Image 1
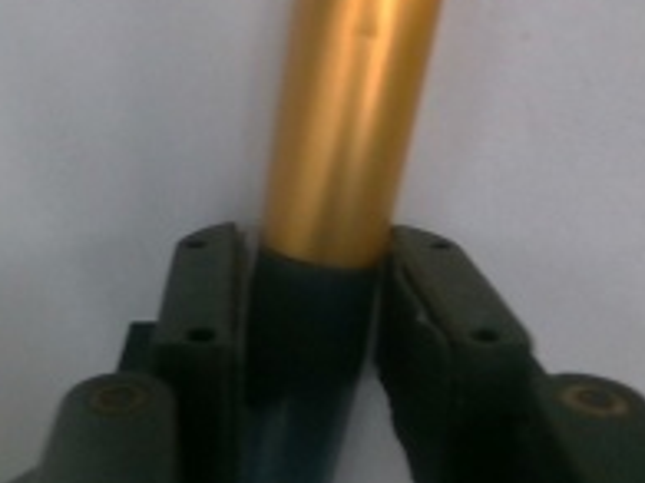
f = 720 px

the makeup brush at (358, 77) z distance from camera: 74 mm.
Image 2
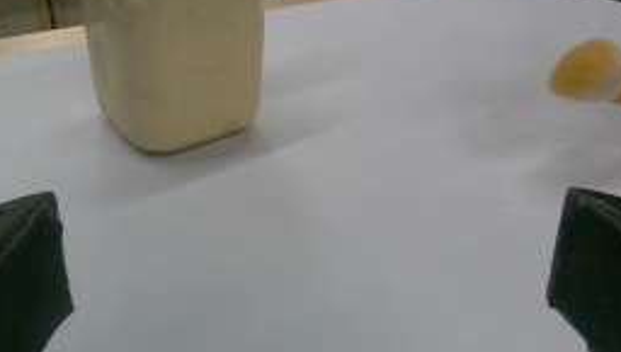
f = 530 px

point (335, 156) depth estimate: 305 mm.
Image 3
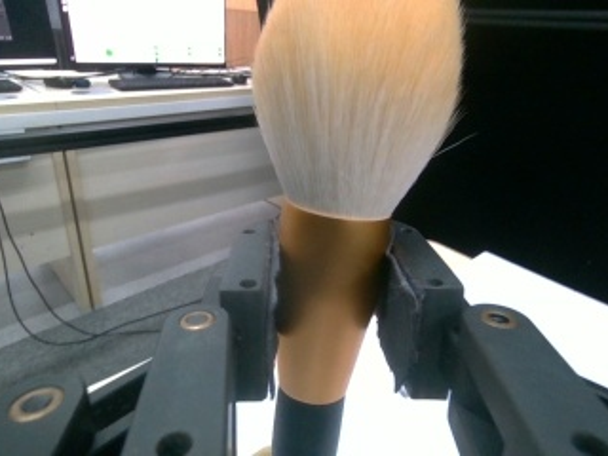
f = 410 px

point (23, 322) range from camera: 1334 mm.
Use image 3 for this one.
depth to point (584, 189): 928 mm.
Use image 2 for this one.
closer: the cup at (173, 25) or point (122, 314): Point (122, 314).
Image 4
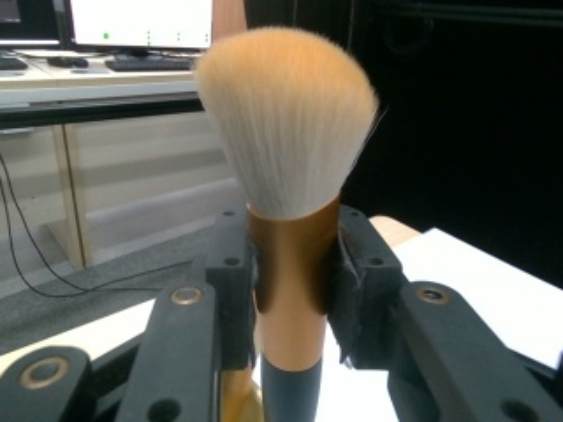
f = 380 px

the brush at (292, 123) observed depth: 71 mm.
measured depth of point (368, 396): 357 mm.
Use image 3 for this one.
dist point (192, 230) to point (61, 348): 857 mm.
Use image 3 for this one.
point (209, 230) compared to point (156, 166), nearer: Point (156, 166).
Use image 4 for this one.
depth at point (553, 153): 928 mm.
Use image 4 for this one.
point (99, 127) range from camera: 1299 mm.
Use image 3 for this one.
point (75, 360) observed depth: 1229 mm.
